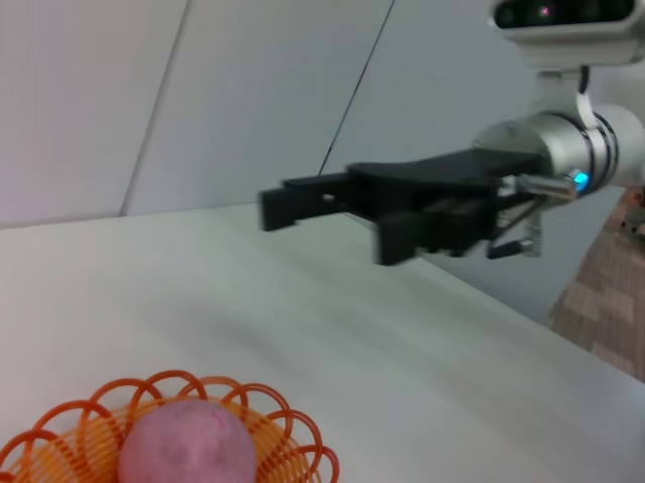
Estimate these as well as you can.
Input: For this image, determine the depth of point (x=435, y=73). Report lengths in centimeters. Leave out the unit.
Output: 83.7
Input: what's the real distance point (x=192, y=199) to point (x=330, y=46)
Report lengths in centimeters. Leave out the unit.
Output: 26.2
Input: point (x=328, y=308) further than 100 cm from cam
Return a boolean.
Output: false
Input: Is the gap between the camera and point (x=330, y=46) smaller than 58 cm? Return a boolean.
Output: false
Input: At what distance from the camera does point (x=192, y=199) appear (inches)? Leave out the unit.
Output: 27.1
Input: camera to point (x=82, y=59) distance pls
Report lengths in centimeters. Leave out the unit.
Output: 47.3
